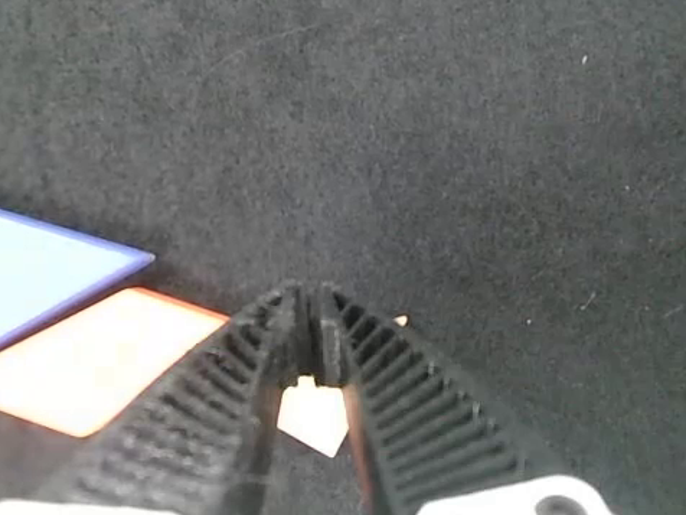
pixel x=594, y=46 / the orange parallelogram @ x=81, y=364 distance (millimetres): 138
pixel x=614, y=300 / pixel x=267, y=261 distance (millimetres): 82
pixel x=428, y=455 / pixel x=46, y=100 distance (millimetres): 126
